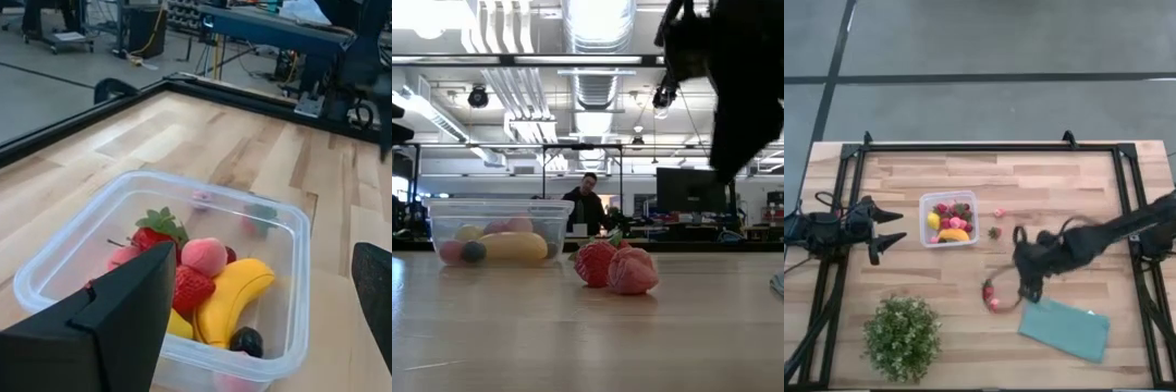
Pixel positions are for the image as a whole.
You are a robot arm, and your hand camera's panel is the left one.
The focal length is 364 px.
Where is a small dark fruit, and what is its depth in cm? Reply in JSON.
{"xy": [246, 341], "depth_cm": 26.7}
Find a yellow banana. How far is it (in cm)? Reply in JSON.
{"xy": [232, 303], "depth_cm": 28.8}
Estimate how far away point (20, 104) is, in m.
2.72
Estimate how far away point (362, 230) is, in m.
0.45
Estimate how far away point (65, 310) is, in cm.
6.4
